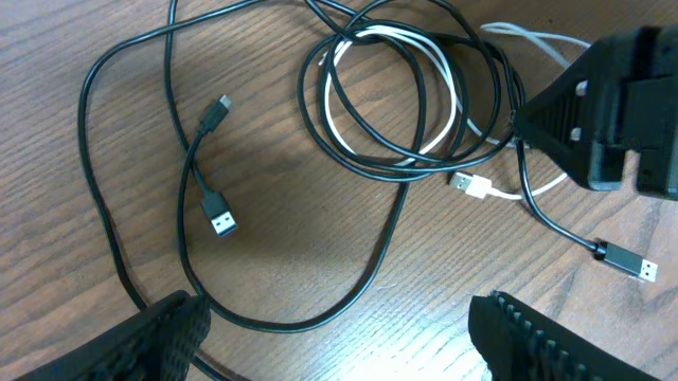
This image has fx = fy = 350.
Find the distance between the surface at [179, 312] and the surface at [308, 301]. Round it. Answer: ~15 centimetres
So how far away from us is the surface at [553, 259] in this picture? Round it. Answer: ~24 centimetres
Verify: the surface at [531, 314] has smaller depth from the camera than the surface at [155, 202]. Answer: yep
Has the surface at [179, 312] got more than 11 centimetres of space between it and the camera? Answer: nope
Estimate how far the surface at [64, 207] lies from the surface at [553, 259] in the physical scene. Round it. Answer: ~33 centimetres
